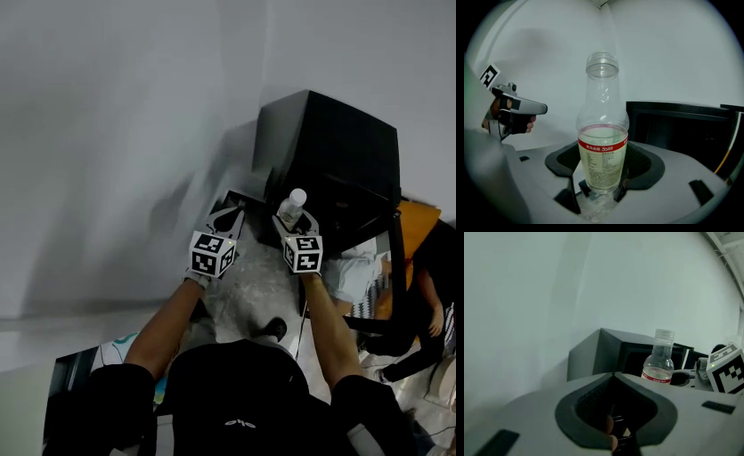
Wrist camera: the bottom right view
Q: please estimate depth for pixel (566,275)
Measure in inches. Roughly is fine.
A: I'd estimate 18 inches.
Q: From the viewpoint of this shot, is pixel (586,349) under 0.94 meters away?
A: Yes.
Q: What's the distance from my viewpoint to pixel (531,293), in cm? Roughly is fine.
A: I'd say 38 centimeters.
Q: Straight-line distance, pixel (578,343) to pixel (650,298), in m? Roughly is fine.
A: approx 0.62 meters
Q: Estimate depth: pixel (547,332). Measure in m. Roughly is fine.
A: About 0.52 meters.
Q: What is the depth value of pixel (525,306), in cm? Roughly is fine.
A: The camera is 38 centimeters from pixel (525,306).
